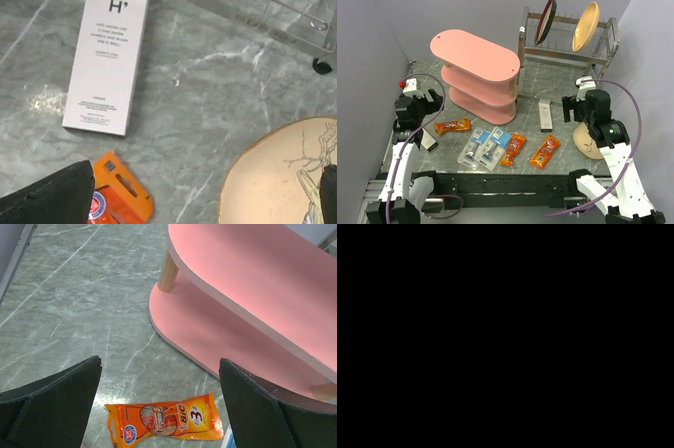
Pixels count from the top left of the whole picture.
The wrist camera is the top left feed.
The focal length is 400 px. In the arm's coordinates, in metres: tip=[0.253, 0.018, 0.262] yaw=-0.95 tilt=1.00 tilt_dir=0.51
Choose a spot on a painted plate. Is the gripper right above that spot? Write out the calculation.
Painted plate: at (306, 216)
Spot straight below the gripper: (172, 170)
Error right in the image: about 0.137 m
Error up in the image: about -0.048 m
Image right, in the arm's axes = (cos(yaw), sin(yaw)) = (cos(-0.95), sin(-0.95)) = (0.582, -0.813)
Image up, in the arm's axes = (-sin(yaw), cos(yaw)) = (0.813, 0.582)
Move = error right * image right + error up * image up = 0.137 * (0.582, -0.813) + (-0.048) * (0.813, 0.582) = (0.041, -0.139) m
New position = tip + move = (0.253, 0.018) + (0.041, -0.139) = (0.294, -0.121) m
Distance to move = sqrt(0.041^2 + (-0.139)^2) = 0.145 m
Lined up (within 0.02 m)? 0.145 >= 0.02, so no
